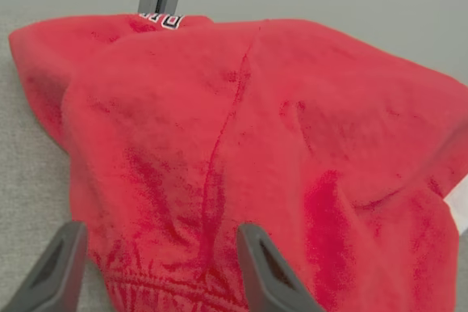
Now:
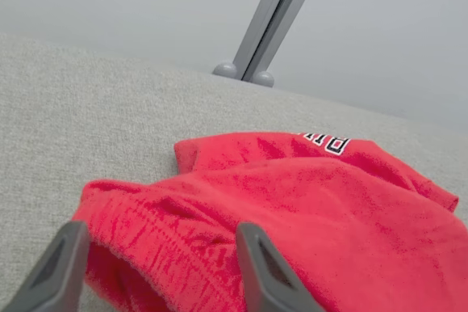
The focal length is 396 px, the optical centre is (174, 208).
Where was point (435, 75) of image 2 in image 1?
[333, 10]
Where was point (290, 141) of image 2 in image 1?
[117, 22]
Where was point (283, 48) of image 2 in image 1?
out of view
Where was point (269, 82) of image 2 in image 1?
hidden
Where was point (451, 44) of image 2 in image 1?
out of view
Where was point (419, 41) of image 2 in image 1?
out of view
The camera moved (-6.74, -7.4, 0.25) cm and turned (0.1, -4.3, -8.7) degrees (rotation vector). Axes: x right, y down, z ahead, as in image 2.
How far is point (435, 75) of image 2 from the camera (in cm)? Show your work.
In image 1: (333, 10)
Lens distortion: too large to triangulate
Estimated depth ≈ 69.1 cm
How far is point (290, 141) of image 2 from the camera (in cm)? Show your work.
In image 1: (117, 22)
Lens distortion: small
With the camera's turn undone = (117, 22) rotated by (-0.1, 4.3, 8.7) degrees = (175, 20)
Parallax in y = 20 − 141 = -121 px
Pixels from centre = 20 − 208 = -188 px
Depth = (focal length × move down − pixels from centre × move ahead) ÷ parallax = (396 × (-7.4) − (-188) × 0.25) ÷ (-121) = (-2930.4 − (-47)) ÷ (-121) = -2883.4 ÷ (-121) = 23.8 cm
